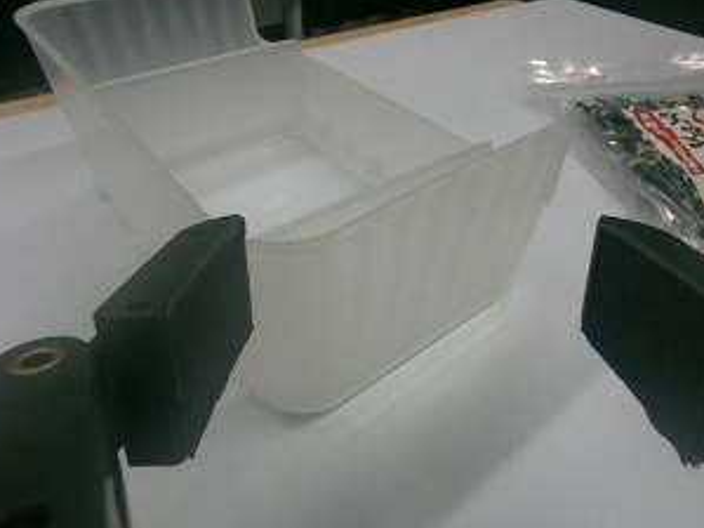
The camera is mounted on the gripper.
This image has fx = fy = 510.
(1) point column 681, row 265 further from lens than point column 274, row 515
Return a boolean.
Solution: False
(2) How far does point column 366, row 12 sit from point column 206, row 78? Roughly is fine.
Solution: Roughly 96 in.
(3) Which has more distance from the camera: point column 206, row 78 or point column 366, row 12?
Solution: Point column 366, row 12.
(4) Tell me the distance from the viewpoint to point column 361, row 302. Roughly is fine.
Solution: Roughly 6 in.
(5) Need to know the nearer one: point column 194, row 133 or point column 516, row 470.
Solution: Point column 516, row 470.
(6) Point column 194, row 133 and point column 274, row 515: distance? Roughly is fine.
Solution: Roughly 9 in.
